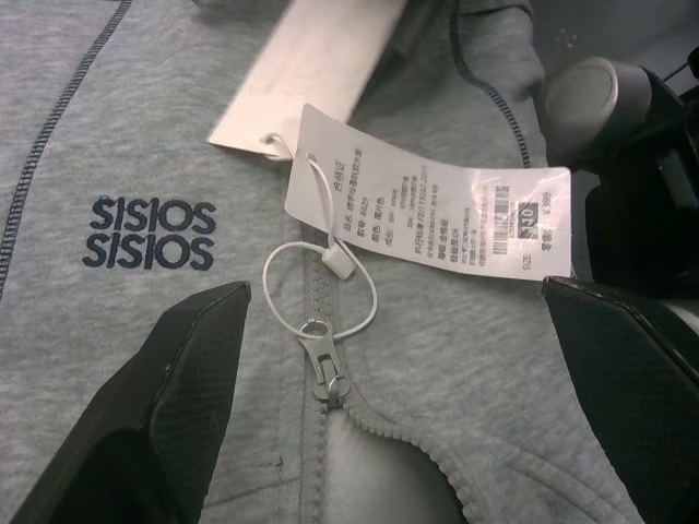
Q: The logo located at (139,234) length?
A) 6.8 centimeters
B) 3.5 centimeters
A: B
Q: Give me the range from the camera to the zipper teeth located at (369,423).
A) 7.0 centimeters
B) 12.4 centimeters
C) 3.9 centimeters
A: B
